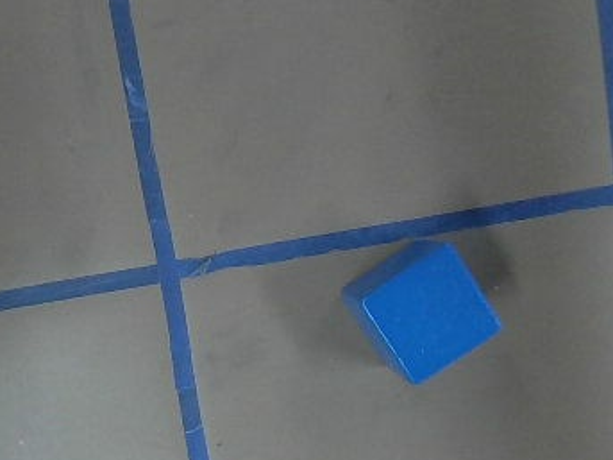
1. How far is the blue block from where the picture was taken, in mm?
380
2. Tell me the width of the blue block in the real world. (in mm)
54
